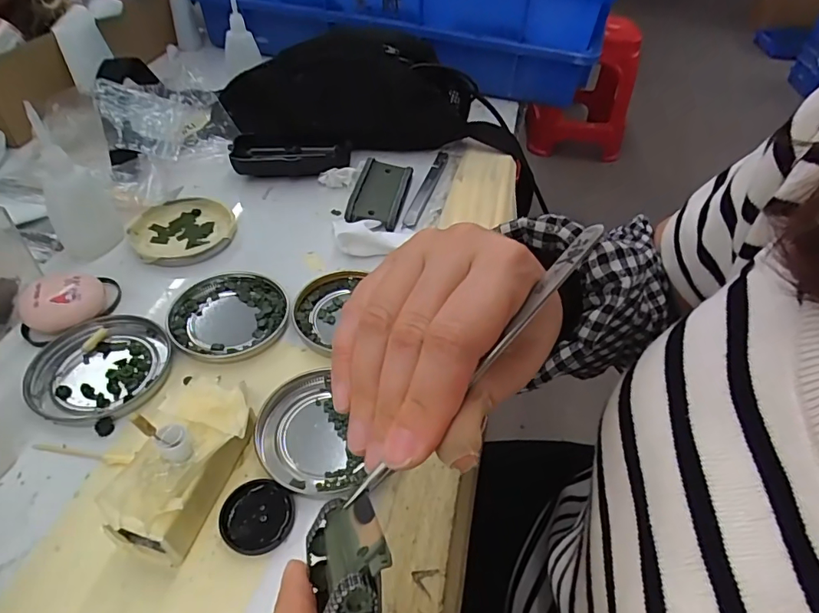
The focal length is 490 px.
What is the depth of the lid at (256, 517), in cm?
24.6
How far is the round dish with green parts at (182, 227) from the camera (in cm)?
40.0
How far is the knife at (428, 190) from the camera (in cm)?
47.0
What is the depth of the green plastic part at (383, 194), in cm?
44.0
